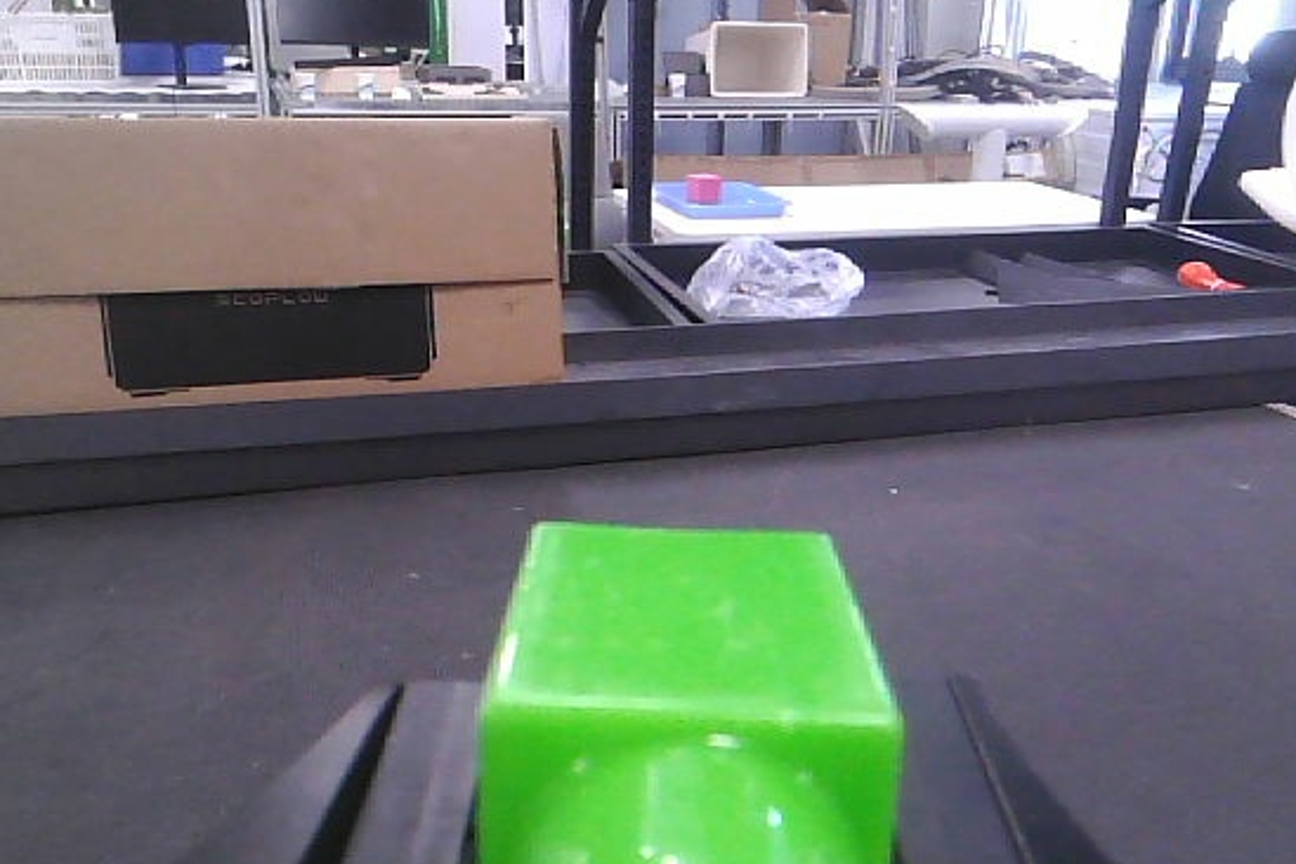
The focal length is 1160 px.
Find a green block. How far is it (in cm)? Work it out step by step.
Position in the image: (692, 732)
Edges: (483, 781), (896, 791)
Apparent span = √((896 − 483)² + (791 − 781)²) = 413 px
Physical span ≈ 3.1 cm
Depth = focal length × physical span ÷ apparent span = 1160 × 3.1 ÷ 413 = 8.7 cm
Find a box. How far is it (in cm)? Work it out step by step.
Position in the image: (126, 263)
Edges: (239, 121), (246, 399)
Apparent span = √((246 − 239)² + (399 − 121)²) = 278 px
Physical span ≈ 20.3 cm
Depth = focal length × physical span ÷ apparent span = 1160 × 20.3 ÷ 278 = 84.7 cm
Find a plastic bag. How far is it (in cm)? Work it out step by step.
Position in the image: (751, 279)
Edges: (692, 277), (862, 277)
Apparent span = 862 − 692 = 170 px
Physical span ≈ 24.7 cm
Depth = focal length × physical span ÷ apparent span = 1160 × 24.7 ÷ 170 = 168.5 cm
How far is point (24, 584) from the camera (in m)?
0.762
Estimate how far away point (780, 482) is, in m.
0.948
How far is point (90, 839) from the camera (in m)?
0.540
